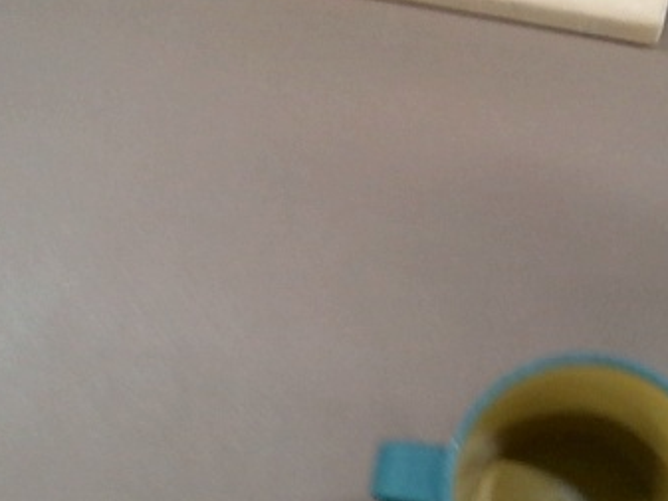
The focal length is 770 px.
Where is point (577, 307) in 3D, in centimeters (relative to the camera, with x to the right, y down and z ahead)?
(10.8, 2.6, 33.1)

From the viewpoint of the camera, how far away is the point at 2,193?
413mm

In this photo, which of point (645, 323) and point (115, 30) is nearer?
point (645, 323)

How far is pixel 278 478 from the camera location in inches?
12.74

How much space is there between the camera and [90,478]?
33.9cm

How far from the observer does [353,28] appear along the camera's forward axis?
420 millimetres

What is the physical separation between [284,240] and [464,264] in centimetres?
8.7

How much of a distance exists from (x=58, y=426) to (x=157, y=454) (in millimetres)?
49

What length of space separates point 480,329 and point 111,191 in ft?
0.65

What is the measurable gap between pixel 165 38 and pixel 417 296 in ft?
0.69

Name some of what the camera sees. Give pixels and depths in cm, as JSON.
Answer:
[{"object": "cup", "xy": [593, 498], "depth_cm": 25.5}]

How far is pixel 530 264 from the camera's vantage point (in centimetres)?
34.4

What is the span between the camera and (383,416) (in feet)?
1.07

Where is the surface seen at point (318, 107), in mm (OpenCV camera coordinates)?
(-7, -73, 402)

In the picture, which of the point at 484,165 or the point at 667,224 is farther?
the point at 484,165

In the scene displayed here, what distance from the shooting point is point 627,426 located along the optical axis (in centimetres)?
23.8

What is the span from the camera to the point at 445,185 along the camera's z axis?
370 millimetres

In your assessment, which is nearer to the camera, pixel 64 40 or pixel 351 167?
pixel 351 167
